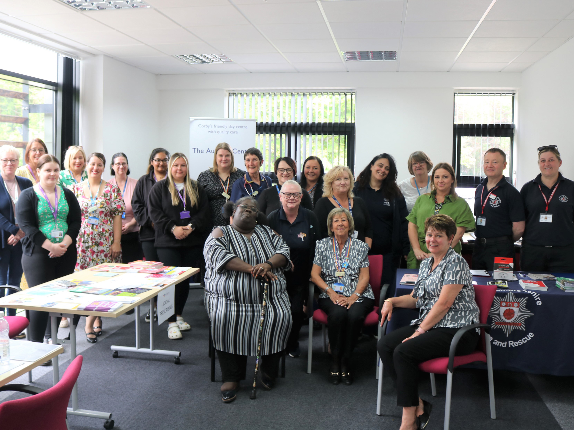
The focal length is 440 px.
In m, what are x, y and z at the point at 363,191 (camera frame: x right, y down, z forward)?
(0.68, -0.21, 3.93)

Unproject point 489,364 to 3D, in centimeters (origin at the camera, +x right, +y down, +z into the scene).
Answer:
(121, 90, 263)

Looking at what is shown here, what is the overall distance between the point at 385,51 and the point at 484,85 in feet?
6.69

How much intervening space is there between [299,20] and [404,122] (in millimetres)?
2995

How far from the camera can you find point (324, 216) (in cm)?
360

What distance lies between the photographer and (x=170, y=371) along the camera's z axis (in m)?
3.23

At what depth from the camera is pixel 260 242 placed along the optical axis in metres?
3.02

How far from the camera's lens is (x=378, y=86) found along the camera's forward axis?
270 inches

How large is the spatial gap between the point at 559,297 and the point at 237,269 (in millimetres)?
2085

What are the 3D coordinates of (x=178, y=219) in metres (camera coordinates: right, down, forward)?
(-0.95, 0.04, 3.88)

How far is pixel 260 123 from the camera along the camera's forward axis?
7417 millimetres

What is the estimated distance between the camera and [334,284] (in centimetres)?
322

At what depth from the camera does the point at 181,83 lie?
741cm

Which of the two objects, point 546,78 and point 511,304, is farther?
point 546,78

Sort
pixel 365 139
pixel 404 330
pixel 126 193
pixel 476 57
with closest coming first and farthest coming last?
pixel 404 330 → pixel 126 193 → pixel 476 57 → pixel 365 139

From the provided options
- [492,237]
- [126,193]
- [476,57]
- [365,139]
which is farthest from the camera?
[365,139]

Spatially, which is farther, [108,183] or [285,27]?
[285,27]

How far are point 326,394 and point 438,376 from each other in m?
0.87

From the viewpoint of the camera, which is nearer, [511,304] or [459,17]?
[511,304]

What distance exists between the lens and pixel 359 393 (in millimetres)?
2924

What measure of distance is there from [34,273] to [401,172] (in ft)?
17.2

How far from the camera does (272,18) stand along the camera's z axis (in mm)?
4373

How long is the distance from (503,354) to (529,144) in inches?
163
